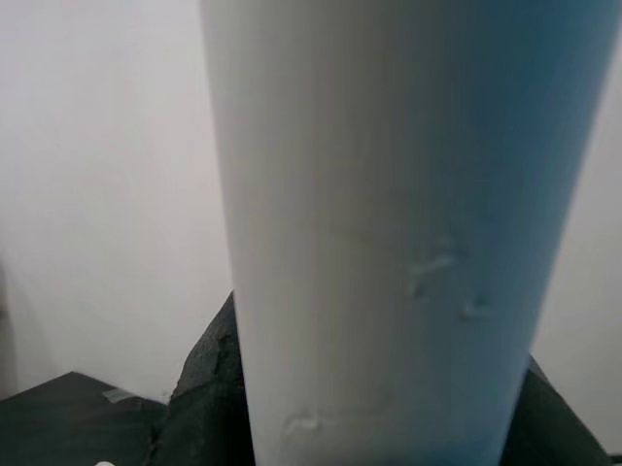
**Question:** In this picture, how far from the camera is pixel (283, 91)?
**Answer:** Looks like 5.0 cm.

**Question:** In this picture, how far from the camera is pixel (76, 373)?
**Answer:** Looks like 80.0 cm.

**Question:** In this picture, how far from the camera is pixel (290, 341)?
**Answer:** Looks like 6.1 cm.

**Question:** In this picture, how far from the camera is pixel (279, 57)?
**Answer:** Looks like 4.9 cm.

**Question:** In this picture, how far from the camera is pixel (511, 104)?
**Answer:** Looks like 4.9 cm.

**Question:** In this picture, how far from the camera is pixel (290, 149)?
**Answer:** Looks like 5.2 cm.

